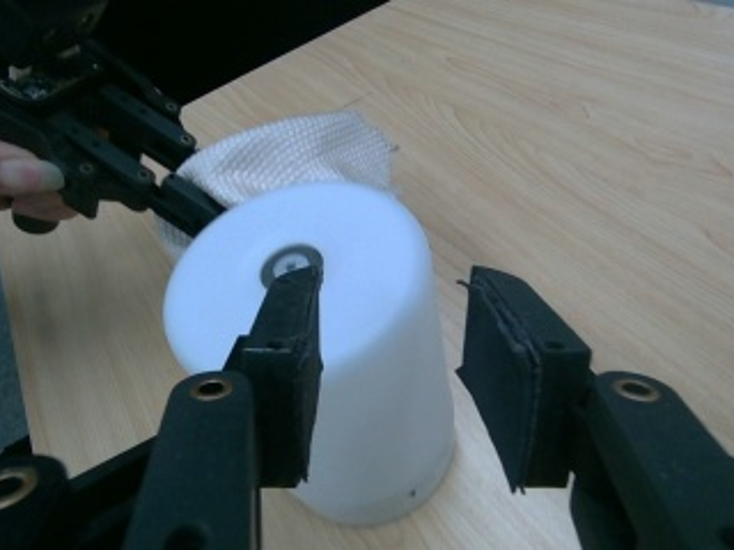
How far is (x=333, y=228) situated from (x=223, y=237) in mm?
37

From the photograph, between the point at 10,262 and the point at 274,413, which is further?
the point at 10,262

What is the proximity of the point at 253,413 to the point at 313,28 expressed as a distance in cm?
69.3

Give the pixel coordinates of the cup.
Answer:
(326, 333)

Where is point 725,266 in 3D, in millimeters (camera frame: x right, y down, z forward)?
(182, -4, 257)

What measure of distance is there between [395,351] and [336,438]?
37 millimetres

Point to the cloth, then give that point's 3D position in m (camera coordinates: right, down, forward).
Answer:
(292,156), at (-0.034, -0.053, 0.224)

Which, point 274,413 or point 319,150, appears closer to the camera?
point 274,413

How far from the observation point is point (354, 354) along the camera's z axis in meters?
0.125

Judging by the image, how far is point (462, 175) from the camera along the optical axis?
0.345 meters

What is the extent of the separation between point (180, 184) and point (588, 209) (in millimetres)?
231

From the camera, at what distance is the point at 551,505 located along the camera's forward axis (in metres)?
0.200

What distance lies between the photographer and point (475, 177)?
341mm

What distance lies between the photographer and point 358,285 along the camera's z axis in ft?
0.448

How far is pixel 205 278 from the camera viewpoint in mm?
150

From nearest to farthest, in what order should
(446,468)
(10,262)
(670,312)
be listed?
(446,468) < (670,312) < (10,262)

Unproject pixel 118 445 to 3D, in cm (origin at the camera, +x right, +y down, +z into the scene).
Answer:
(-13.1, 9.0, 25.8)

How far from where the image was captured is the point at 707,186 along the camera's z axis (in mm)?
294

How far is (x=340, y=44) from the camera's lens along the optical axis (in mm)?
523
